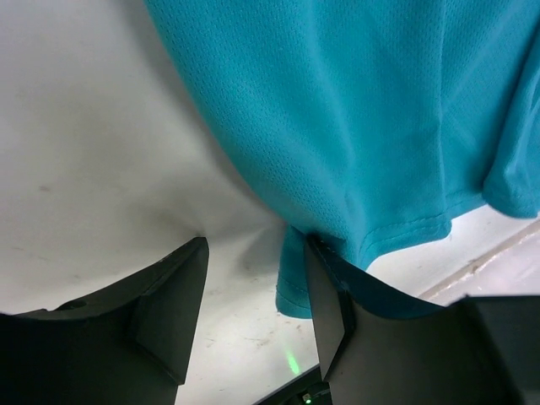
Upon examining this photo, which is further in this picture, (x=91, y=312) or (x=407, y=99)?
(x=407, y=99)

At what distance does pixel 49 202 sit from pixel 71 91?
0.042m

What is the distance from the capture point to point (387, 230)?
0.175 metres

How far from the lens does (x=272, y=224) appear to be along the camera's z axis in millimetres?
159

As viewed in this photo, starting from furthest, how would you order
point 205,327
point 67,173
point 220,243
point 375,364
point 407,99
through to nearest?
point 205,327 > point 220,243 > point 407,99 > point 67,173 > point 375,364

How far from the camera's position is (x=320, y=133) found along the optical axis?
12.4cm

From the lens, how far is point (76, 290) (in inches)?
5.62

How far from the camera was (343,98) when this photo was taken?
0.126m

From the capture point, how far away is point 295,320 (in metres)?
0.230

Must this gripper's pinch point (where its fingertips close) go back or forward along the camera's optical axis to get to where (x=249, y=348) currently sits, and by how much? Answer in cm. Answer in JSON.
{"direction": "forward", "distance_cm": 8.3}

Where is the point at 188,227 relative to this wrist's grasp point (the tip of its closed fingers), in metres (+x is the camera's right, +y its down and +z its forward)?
(-0.028, -0.008, -0.008)

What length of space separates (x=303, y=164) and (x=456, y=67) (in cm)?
7.5

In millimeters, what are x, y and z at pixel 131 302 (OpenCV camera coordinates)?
(-30, 22, 75)

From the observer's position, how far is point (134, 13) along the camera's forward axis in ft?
0.286

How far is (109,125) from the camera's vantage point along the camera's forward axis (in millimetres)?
103

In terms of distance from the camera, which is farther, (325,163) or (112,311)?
(325,163)

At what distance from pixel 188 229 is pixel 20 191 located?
6.1 cm

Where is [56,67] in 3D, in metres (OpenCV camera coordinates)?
(-0.056, -0.038, 0.089)

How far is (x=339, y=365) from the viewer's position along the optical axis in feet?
0.272

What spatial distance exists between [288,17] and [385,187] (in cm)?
9.4

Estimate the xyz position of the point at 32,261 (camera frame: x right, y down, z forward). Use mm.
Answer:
(-89, 21, 126)

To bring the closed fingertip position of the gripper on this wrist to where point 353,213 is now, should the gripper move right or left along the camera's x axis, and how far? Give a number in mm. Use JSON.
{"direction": "right", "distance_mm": 47}

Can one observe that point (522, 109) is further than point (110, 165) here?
Yes

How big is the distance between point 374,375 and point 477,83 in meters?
0.140

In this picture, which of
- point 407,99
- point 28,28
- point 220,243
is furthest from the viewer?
point 220,243

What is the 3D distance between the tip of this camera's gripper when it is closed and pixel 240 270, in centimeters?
3.0

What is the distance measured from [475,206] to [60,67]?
215 mm
